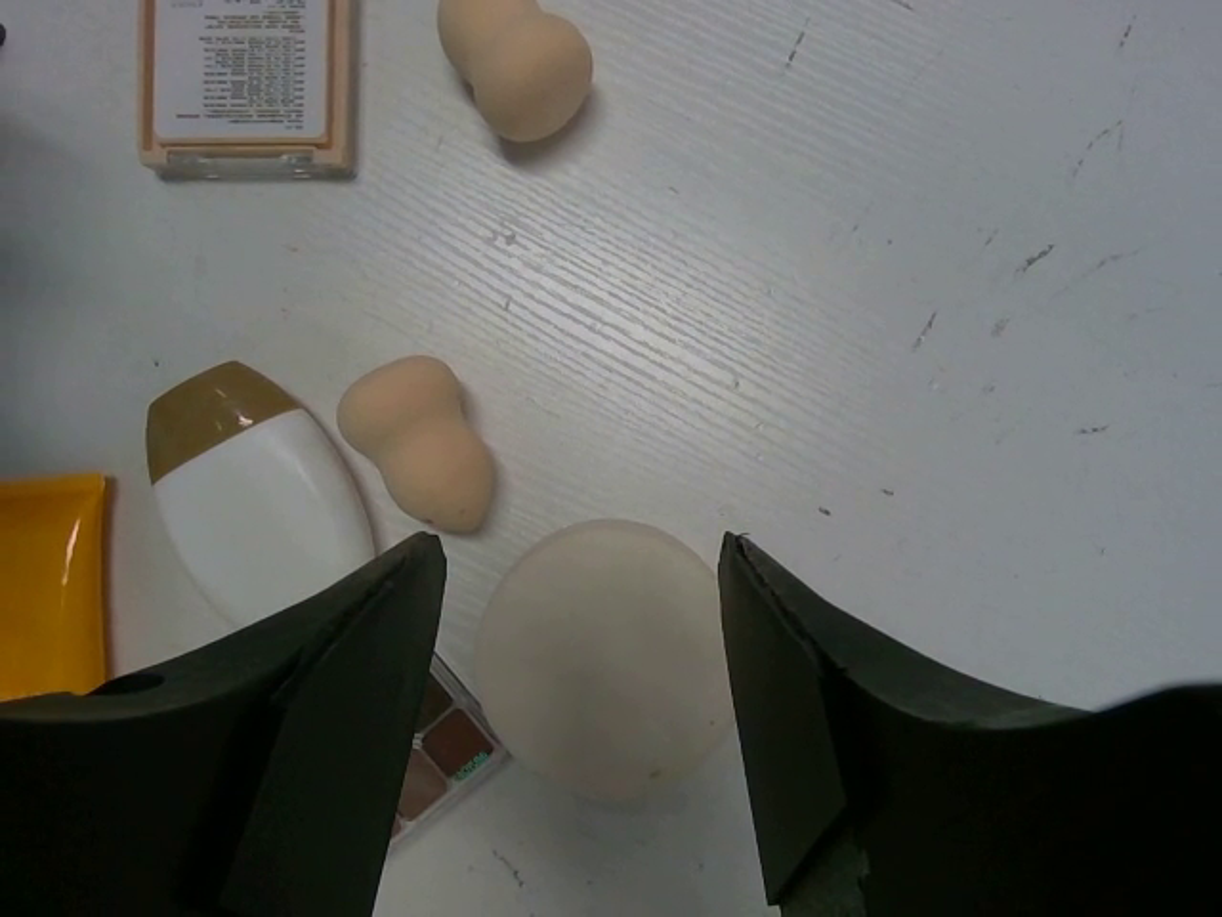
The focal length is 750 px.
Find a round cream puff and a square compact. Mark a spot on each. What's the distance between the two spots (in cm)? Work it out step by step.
Round cream puff: at (602, 658), depth: about 24.0 cm
Square compact: at (249, 83), depth: about 24.5 cm
Offset in the image plane: about 22.2 cm
Depth offset = 24.5 - 24.0 = 0.5 cm
Straight-line distance = sqrt(offset in the image plane^2 + depth offset^2) = sqrt(22.2^2 + 0.5^2) = 22.2 cm
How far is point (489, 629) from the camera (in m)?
0.241
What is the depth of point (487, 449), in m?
0.254
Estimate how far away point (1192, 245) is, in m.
0.246
